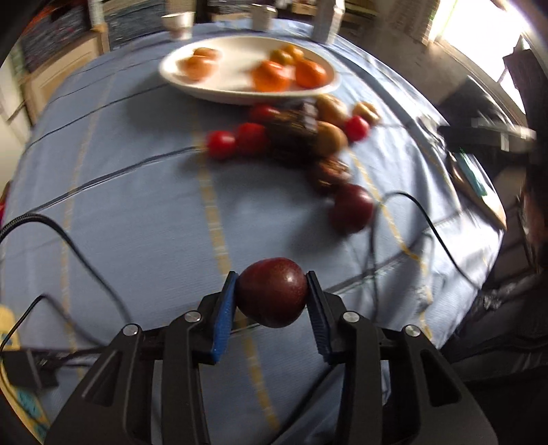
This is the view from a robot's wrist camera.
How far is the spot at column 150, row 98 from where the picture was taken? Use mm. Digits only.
221

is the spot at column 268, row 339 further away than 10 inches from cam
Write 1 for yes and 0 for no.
0

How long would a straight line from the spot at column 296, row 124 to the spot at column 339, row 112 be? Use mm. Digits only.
81

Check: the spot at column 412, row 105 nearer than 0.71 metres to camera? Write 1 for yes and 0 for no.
1

